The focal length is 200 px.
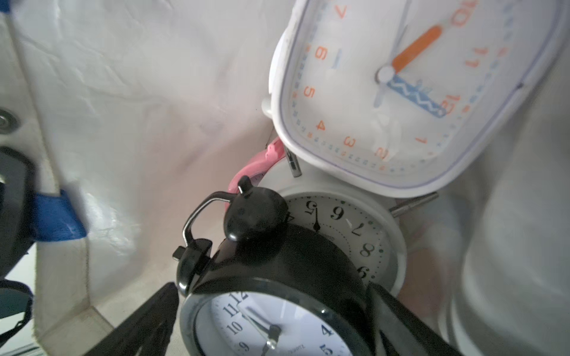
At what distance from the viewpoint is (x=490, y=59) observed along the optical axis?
6.9 centimetres

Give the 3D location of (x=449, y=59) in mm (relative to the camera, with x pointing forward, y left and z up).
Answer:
(73, -63, 40)

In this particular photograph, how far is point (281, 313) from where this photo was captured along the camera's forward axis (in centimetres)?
10.0

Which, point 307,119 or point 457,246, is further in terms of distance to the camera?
point 457,246

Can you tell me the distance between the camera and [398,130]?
0.086 m

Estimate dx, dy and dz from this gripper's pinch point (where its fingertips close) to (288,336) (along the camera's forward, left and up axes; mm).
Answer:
(11, -5, -28)

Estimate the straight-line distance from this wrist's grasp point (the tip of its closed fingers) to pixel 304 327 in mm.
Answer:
23

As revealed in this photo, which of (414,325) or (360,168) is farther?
(360,168)

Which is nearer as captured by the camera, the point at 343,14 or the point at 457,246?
the point at 343,14

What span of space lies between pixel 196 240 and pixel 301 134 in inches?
3.40

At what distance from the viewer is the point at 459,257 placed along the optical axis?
152 mm

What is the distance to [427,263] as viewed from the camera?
6.72 inches

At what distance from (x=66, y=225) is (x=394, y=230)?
216mm

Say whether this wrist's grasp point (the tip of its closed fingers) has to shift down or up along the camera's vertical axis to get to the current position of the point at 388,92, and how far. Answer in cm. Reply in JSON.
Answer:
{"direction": "up", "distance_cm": 8.4}

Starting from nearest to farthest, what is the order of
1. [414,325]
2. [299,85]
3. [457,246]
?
[414,325]
[299,85]
[457,246]

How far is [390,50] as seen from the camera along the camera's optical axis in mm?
77

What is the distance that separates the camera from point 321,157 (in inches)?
3.81

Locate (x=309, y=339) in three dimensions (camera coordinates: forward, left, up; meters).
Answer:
(0.102, -0.017, -0.076)

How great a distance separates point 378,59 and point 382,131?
0.090 ft

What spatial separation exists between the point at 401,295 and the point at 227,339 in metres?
0.165

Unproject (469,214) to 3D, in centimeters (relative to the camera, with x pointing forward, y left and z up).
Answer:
(14.5, -14.0, -2.4)

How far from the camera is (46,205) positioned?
129mm

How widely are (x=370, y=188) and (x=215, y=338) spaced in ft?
0.382

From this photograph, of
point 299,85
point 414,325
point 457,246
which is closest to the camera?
point 414,325

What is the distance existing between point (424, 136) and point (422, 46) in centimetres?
3.2

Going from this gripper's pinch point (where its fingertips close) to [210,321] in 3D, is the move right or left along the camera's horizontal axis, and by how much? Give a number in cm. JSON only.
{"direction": "left", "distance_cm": 3.8}

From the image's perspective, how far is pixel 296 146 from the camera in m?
0.096
